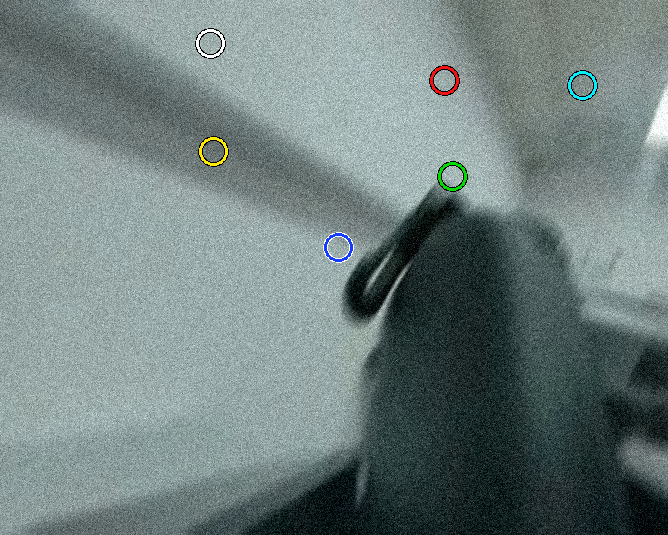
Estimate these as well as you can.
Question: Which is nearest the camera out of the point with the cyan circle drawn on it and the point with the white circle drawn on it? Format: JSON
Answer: {"value": "point with the white circle drawn on it"}

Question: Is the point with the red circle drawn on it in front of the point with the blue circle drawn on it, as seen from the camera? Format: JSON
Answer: {"value": false}

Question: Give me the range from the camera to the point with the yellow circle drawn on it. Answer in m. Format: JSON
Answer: {"value_m": 1.03}

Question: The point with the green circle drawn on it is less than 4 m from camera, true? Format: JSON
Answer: {"value": true}

